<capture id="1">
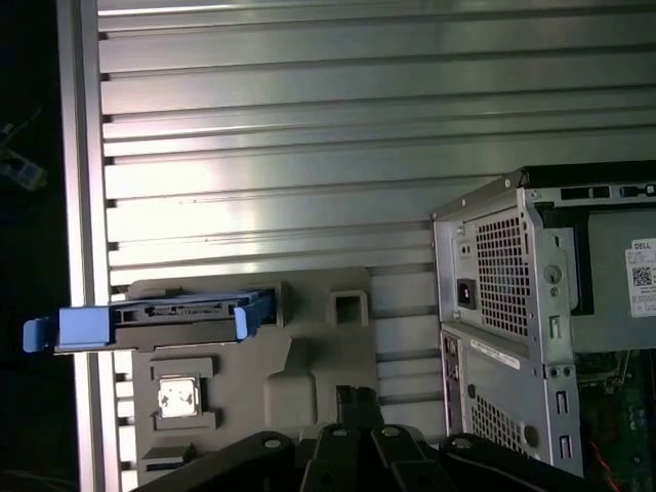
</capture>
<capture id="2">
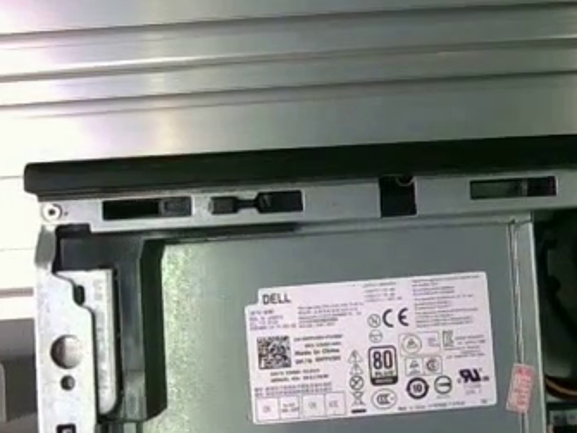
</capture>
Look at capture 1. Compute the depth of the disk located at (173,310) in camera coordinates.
217 millimetres
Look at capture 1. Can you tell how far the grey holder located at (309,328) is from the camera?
366 millimetres
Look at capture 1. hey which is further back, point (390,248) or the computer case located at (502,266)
Point (390,248)
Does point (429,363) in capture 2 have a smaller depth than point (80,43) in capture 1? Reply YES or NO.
YES
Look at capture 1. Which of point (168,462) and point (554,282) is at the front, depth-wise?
Point (554,282)
